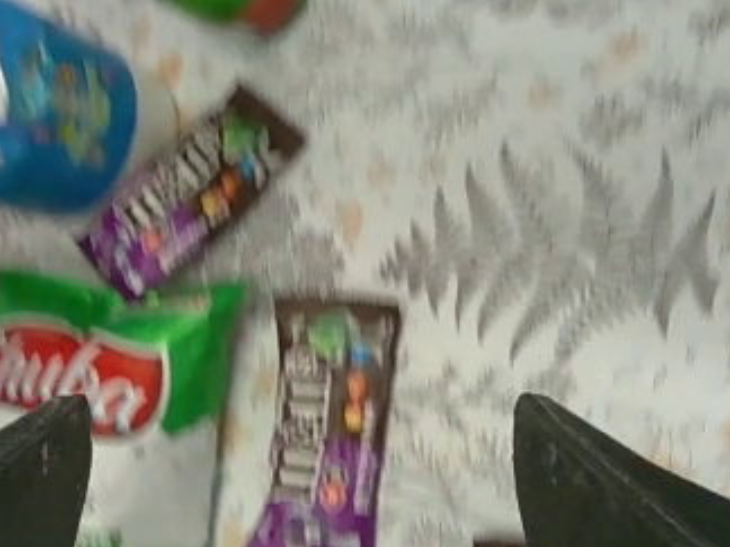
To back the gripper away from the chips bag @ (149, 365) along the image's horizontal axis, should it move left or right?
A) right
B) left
A) right
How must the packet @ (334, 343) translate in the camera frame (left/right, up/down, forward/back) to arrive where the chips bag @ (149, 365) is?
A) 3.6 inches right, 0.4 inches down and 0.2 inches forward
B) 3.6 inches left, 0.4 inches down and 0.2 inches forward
B) 3.6 inches left, 0.4 inches down and 0.2 inches forward
